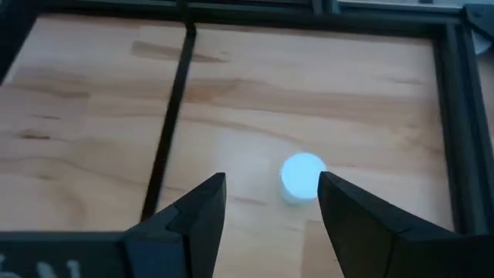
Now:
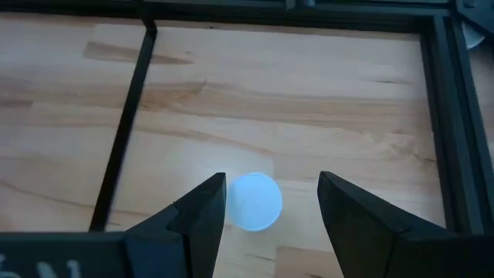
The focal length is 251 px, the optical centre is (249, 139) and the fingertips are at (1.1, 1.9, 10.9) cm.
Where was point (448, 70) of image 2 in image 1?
[457, 73]
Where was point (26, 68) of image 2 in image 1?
[82, 64]
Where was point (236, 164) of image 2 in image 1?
[266, 151]
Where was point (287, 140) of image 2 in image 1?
[313, 131]
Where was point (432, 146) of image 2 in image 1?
[441, 139]
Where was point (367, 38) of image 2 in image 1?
[384, 42]
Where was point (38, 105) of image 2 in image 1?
[95, 97]
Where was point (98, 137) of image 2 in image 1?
[147, 125]
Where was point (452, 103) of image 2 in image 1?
[460, 102]
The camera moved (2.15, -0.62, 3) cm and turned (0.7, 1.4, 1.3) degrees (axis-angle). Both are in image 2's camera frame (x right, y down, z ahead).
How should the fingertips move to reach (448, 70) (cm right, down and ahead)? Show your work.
In image 1: (457, 73)
Lens distortion: small
Corrected for the turn = (457, 73) rotated by (-0.7, -1.4, -1.3) degrees = (445, 73)
Shift in x = 445 − 448 = -3 px, too small to triangulate
Estimated depth ≈ 18.4 cm
Right of the camera = (x − centre x) × depth ÷ focal length = (448 − 249) × 18.4 ÷ 251 = 14.6 cm
Down from the camera = (y − centre y) × depth ÷ focal length = (70 − 139) × 18.4 ÷ 251 = -5.1 cm
From the fingertips = (right, down, depth) − fingertips = (14.6, -5.1, 18.4) − (1.1, 1.9, 10.9) = (13.5, -7.0, 7.5) cm
Between the fingers? no
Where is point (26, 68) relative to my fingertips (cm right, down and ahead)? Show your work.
In image 1: (82, 64)
Lens distortion: small
Corrected for the turn = (82, 64) rotated by (-0.7, -1.4, -1.3) degrees = (72, 70)
Shift in x = 72 − 26 = 46 px
Pixels from centre = 72 − 249 = -177 px
Depth = (focal length × move right − pixels from centre × move ahead) ÷ shift = (251 × 2.15 − (-177) × 3) ÷ 46 = (539.65 − (-531)) ÷ 46 = 1070.65 ÷ 46 = 23.3 cm
Right of the camera ≈ -21.0 cm
Down from the camera ≈ -6.7 cm
From the fingertips = (right, down, depth) − fingertips = (-21.0, -6.7, 23.3) − (1.1, 1.9, 10.9) = (-22.1, -8.6, 12.4) cm
Between the fingers? no
